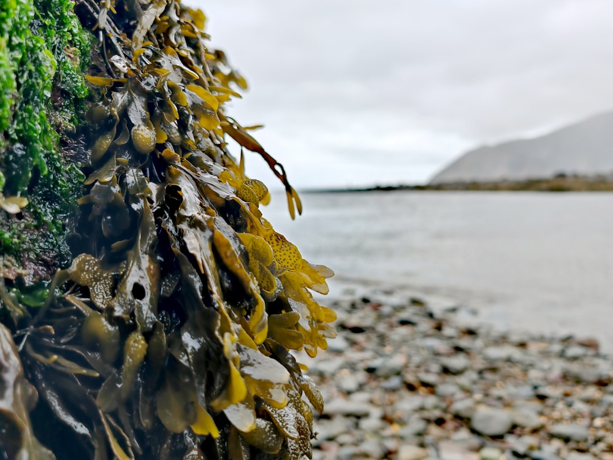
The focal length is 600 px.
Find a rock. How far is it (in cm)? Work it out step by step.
Location: (347, 408)
Edge pixels: (323, 407), (372, 409)
Size in pixels = sqrt((372 - 323)^2 + (409 - 407)^2) = 49 px
Actual size ≈ 11.0 cm
Depth = focal length * actual size / size in pixels = 600 * 11.0 / 49 = 134.7 cm
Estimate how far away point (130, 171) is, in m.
0.636
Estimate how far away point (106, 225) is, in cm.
62.8
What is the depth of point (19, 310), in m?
0.583
